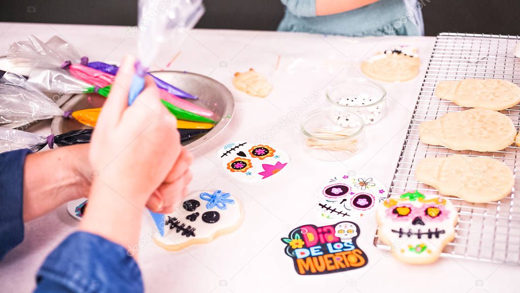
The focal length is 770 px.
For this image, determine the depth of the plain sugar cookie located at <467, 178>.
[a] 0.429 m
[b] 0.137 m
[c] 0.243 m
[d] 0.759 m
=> d
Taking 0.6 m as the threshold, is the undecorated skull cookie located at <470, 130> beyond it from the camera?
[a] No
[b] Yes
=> b
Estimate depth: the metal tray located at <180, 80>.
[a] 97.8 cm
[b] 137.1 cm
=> a
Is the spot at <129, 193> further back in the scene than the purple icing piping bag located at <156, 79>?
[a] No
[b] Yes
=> a
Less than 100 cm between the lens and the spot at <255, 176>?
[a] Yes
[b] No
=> a
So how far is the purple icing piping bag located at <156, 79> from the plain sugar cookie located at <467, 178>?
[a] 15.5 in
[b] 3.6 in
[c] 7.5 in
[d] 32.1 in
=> a
